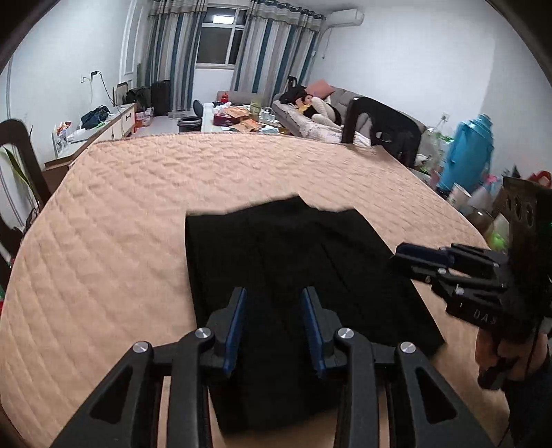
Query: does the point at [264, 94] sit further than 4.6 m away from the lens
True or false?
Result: False.
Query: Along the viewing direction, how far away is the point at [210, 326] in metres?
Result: 0.08 m.
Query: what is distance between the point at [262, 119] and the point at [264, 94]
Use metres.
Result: 2.61 m.
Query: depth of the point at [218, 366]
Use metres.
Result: 0.06 m.
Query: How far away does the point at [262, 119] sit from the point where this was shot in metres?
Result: 1.49 m.
